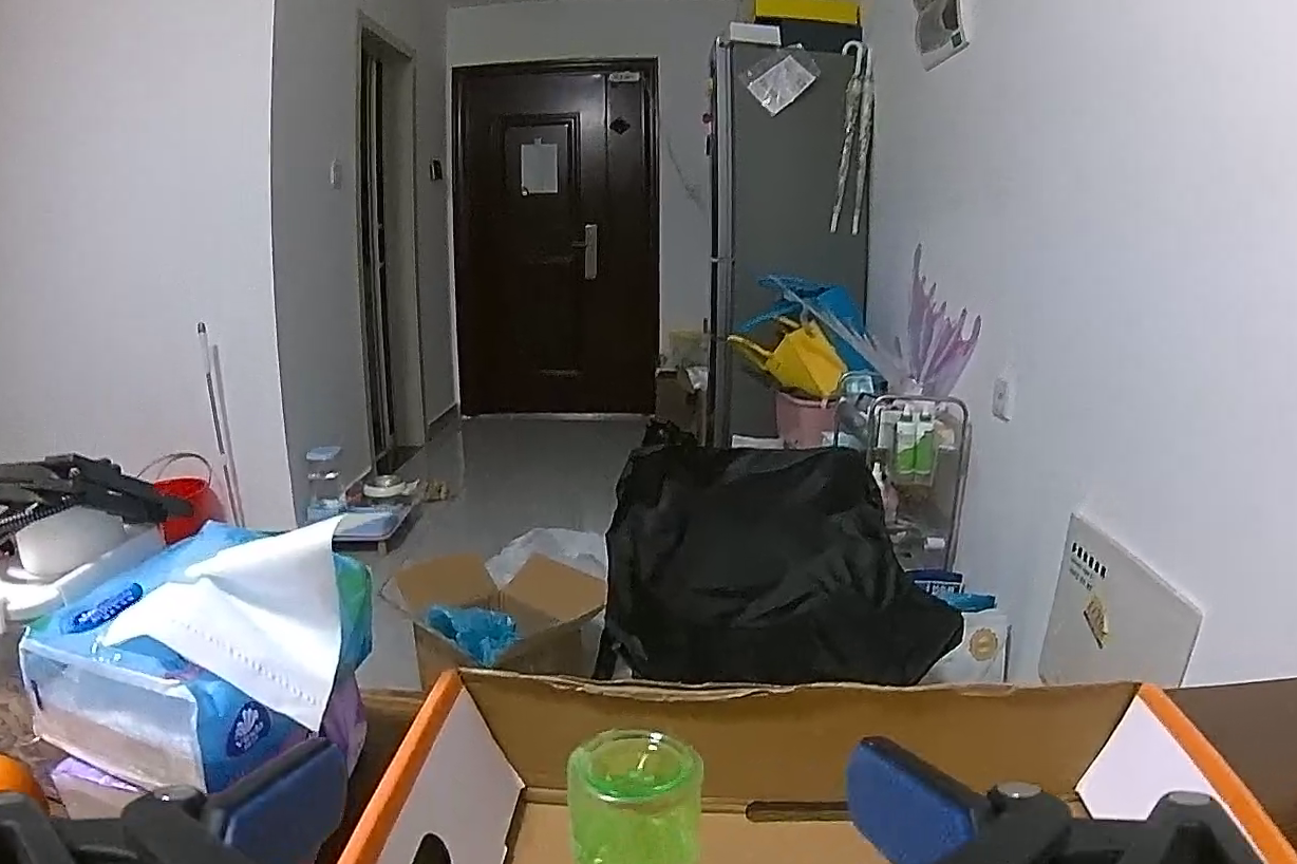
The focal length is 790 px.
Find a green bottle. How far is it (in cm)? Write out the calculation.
Position in the image: (633, 844)
Endpoints: (570, 844), (699, 844)
Apparent span = 699 - 570 = 129 px
Physical span ~ 3.1 cm
Depth = focal length * physical span / apparent span = 790 * 3.1 / 129 = 19.0 cm
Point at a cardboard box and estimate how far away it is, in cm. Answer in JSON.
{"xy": [799, 702], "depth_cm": 32.2}
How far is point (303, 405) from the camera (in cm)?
256.2
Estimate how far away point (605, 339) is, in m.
4.37
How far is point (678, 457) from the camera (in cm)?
134.9
